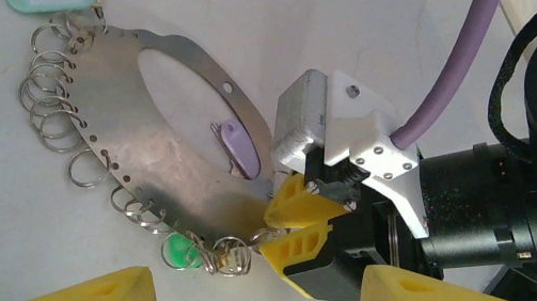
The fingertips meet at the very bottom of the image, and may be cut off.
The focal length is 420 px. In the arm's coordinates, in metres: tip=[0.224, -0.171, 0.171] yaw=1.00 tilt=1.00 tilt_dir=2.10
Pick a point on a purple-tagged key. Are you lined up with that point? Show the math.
Purple-tagged key: pixel (235, 141)
Going straight down, the gripper lands at: (83, 299)
Offset right in the picture ≈ 0.087 m
Offset up in the picture ≈ 0.105 m
Picture right, in the arm's axes = (cos(yaw), sin(yaw)) = (cos(1.00), sin(1.00)) = (0.540, 0.841)
Picture up, in the arm's axes = (-sin(yaw), cos(yaw)) = (-0.841, 0.540)
Move = offset right × picture right + offset up × picture up = 0.087 × (0.540, 0.841) + 0.105 × (-0.841, 0.540) = (-0.041, 0.130) m
Goal = tip + move = (0.224, -0.171) + (-0.041, 0.130) = (0.183, -0.041) m
Distance to move = √((-0.041)² + 0.130²) = 0.136 m
Lined up (within 0.02 m)? 0.136 ≥ 0.02, so no
